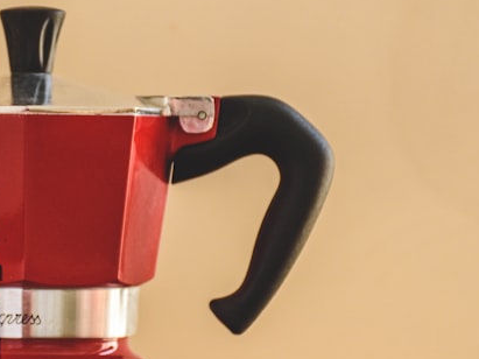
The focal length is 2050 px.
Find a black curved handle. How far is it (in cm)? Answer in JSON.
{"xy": [284, 205], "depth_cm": 63.5}
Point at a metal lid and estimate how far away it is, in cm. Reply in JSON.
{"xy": [27, 81], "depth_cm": 65.0}
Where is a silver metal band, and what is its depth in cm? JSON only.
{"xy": [55, 309], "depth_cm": 63.6}
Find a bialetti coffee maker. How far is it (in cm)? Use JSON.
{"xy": [71, 250], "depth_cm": 63.4}
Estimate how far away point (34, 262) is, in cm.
63.3
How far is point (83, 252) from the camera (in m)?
0.635
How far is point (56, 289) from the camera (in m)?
0.636
